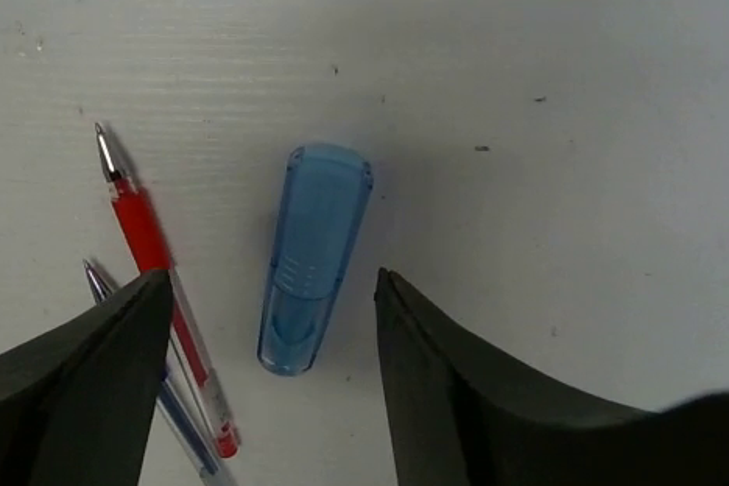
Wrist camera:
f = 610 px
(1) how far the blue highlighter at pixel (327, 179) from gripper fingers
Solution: 4.7 cm
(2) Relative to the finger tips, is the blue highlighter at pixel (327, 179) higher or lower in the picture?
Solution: higher
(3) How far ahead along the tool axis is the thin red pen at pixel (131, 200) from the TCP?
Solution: 4.7 cm
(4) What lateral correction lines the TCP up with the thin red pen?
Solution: left by 4.8 cm
